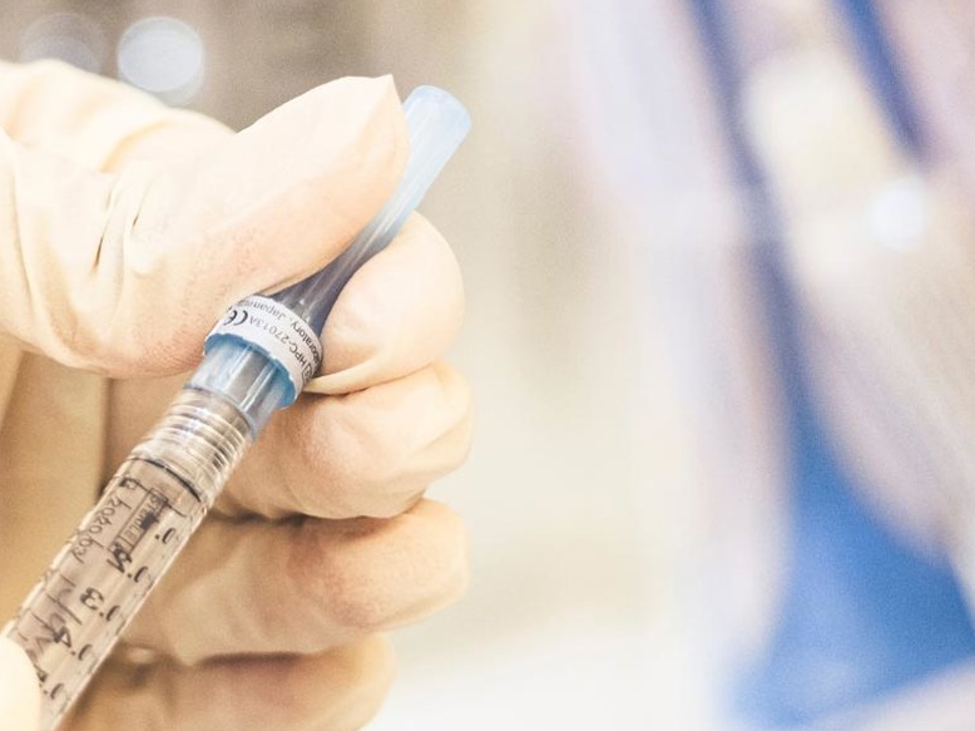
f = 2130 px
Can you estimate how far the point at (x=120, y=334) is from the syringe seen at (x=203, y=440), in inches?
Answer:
Roughly 0.8 inches.
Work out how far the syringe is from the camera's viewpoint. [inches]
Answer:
Roughly 10.9 inches.
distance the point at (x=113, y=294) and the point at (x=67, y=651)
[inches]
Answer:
Roughly 1.9 inches.
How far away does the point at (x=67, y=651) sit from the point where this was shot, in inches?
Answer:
Roughly 11.1 inches.
